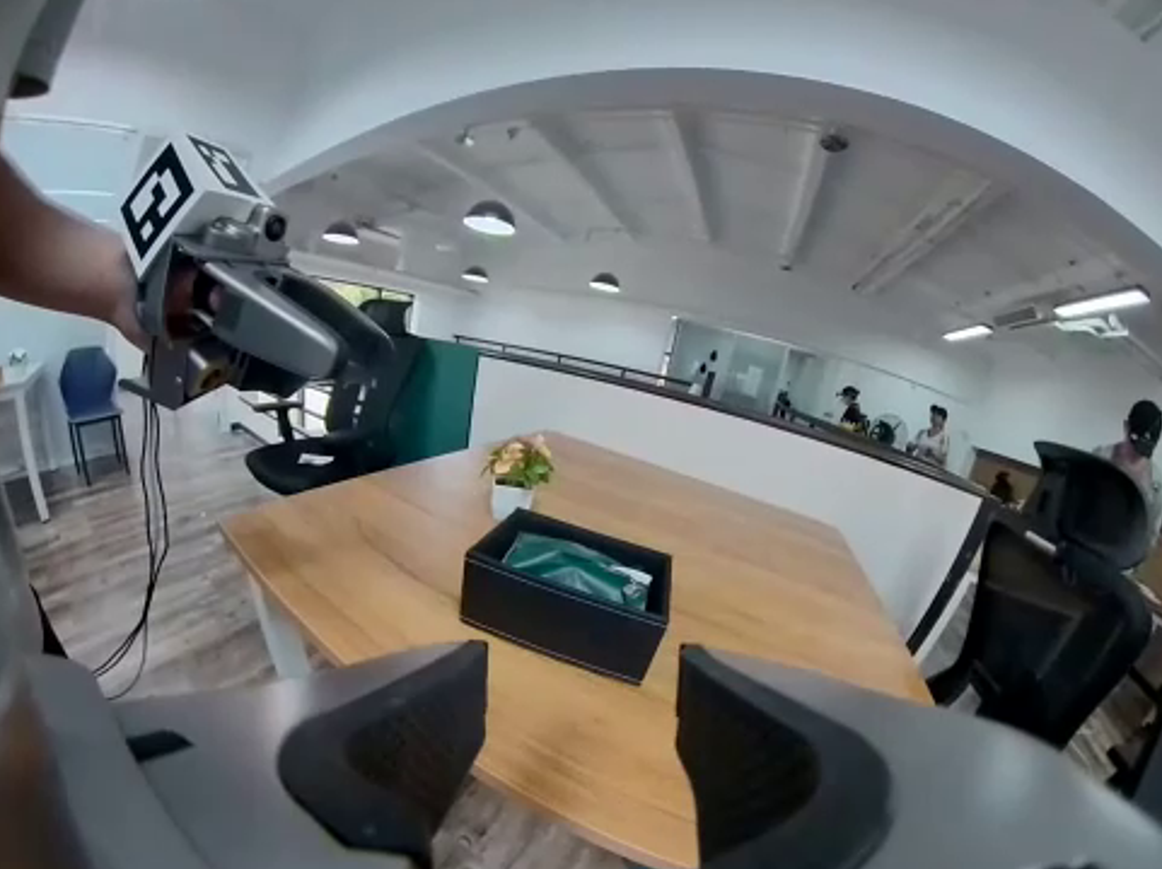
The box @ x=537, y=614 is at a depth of thirty-five centimetres.
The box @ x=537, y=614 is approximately twenty-one centimetres in width.
